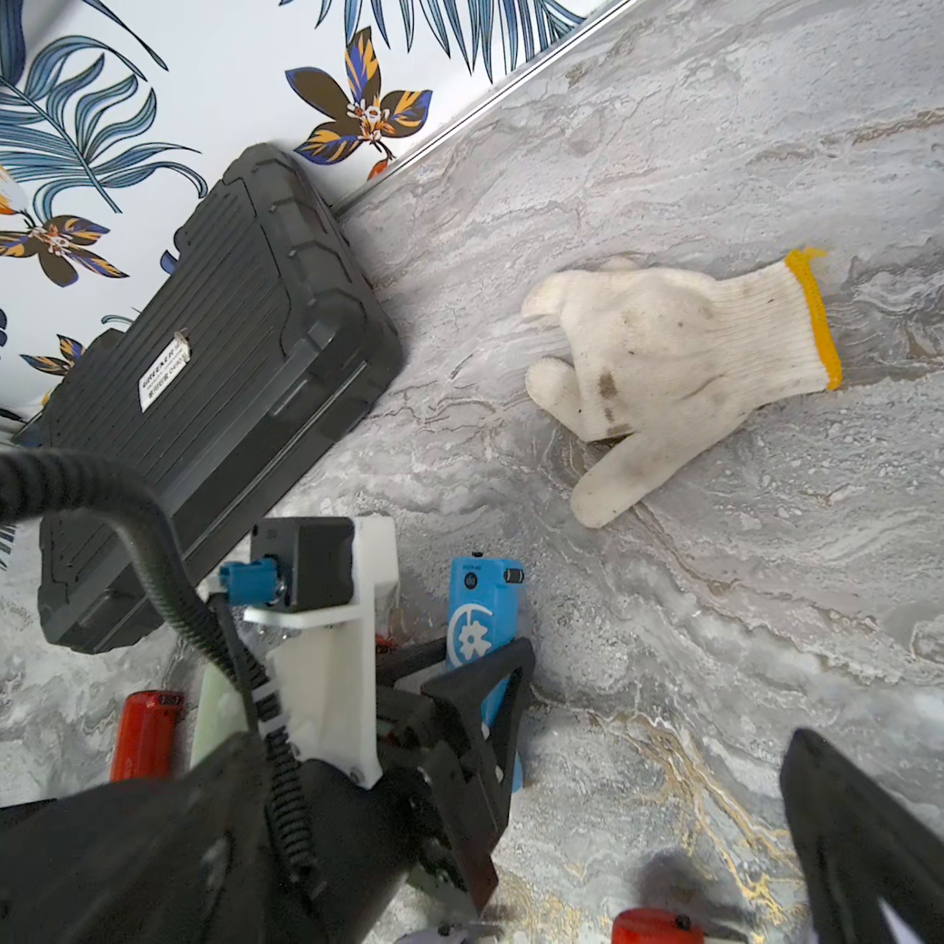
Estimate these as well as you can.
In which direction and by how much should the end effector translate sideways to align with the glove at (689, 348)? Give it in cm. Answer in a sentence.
That's 8.4 cm right.
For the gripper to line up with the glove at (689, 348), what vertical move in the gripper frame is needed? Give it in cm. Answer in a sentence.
Jog 1.3 cm up.
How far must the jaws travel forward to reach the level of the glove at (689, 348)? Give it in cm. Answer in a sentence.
The glove at (689, 348) is 21.6 cm ahead.
